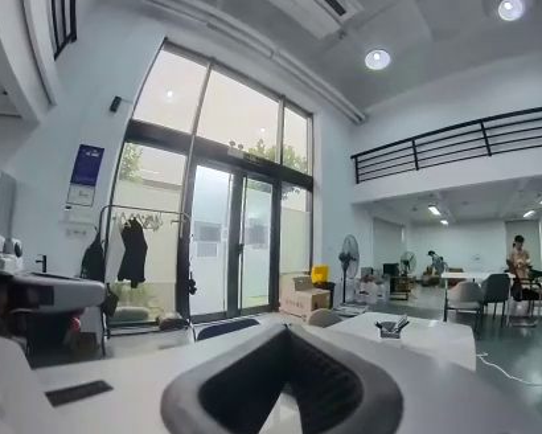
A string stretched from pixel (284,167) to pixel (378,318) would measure 3.2 meters.
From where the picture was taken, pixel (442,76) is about 2.9 meters away.
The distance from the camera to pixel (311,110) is 4.4 meters.
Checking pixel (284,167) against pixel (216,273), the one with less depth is pixel (216,273).
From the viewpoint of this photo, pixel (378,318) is 0.9 meters away.
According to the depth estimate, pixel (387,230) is 5.7 meters from the camera.
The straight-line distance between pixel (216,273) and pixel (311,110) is 4.1 meters.
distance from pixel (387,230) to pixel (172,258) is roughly 5.9 meters
